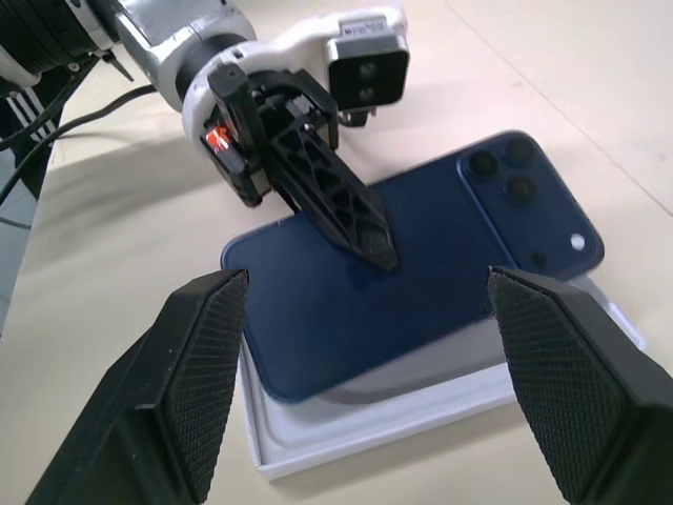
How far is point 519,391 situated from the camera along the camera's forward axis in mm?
87

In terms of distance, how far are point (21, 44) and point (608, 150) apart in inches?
14.59

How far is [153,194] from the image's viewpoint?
0.29 meters

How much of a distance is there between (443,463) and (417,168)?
129 mm

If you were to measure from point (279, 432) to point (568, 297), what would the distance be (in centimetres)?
14.2

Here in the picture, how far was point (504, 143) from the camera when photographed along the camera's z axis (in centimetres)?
20.3

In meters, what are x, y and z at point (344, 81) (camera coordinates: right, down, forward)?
(0.007, -0.085, 0.204)

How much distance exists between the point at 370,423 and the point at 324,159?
0.380 feet

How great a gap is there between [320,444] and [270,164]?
0.405 ft

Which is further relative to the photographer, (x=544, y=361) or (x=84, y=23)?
(x=84, y=23)

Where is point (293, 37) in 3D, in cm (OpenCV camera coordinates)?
(-1.8, -10.2, 19.5)

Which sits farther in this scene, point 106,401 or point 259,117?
point 259,117

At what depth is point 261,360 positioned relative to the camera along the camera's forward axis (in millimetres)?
177

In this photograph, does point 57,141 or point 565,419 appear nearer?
point 565,419

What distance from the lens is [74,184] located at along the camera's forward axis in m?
0.31

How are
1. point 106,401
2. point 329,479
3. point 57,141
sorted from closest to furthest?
1. point 106,401
2. point 329,479
3. point 57,141

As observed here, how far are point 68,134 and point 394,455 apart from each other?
1.177ft

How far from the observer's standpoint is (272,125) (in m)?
0.18

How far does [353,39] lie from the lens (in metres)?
0.20

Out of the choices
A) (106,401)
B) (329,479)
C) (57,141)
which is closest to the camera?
(106,401)

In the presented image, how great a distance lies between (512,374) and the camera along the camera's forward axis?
9.1 centimetres

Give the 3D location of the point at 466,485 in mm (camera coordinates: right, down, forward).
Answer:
(54, 93, 163)

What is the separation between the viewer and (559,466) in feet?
0.23
